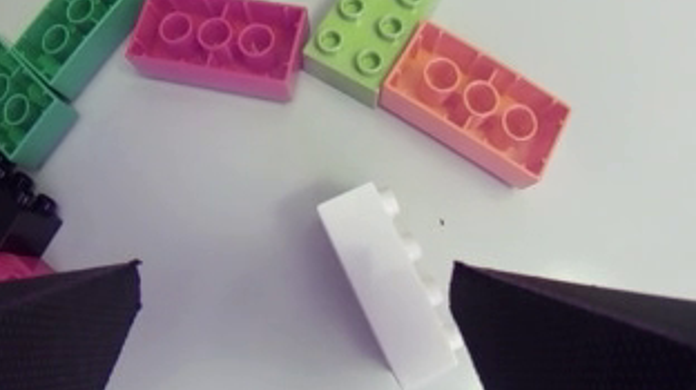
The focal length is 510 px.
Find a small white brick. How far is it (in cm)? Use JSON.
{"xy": [387, 284], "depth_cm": 14.5}
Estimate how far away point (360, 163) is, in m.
0.186
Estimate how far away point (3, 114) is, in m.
0.186
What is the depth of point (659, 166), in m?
0.176
